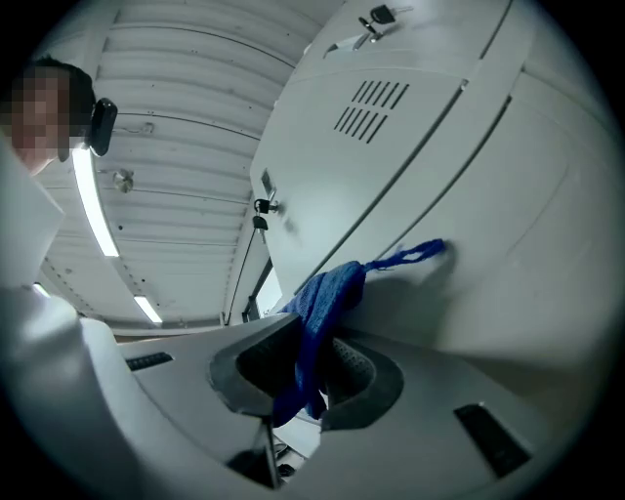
**At what distance from the camera does the spot at [299, 134] appear?**
About 19.7 centimeters from the camera.

**At what distance from the camera does the blue cloth at [317, 312] appear?**
About 8.3 centimeters from the camera.

**At what distance from the camera does the spot at [376, 206] appear?**
About 10.1 centimeters from the camera.

**At what distance from the camera does the spot at [357, 335] appear?**
About 7.4 centimeters from the camera.

**At what distance from the camera does the spot at [225, 134] appear?**
About 100.6 centimeters from the camera.

**At what distance from the camera does the spot at [218, 268] appear?**
About 222.1 centimeters from the camera.

